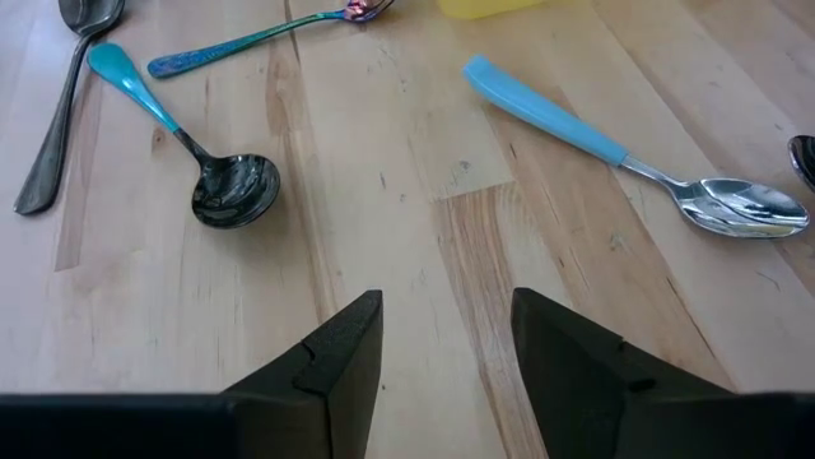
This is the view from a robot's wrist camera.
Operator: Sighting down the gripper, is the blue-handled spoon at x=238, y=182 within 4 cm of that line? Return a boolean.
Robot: False
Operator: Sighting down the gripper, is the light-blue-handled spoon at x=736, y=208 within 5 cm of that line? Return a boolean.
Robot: False
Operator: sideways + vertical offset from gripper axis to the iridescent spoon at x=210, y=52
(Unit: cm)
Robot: The offset is 13.3 cm to the left and 7.4 cm up.
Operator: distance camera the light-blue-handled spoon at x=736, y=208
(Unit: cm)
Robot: 16.1 cm or so.
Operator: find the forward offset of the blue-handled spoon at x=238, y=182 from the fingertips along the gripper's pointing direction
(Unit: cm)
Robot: Roughly 8.4 cm.
